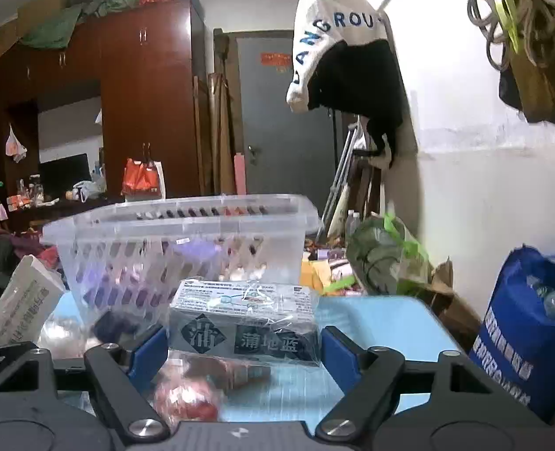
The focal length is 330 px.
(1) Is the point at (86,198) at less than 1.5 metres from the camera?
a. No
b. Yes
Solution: a
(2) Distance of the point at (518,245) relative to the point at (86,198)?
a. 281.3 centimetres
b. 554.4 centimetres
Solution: a
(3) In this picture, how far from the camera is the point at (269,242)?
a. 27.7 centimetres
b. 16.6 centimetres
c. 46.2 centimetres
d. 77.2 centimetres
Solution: a
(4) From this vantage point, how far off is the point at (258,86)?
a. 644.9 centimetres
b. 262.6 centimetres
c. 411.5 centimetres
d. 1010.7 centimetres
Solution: b
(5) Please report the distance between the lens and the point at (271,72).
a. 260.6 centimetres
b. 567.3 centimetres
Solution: a
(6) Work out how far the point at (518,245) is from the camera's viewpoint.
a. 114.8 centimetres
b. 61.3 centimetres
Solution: b
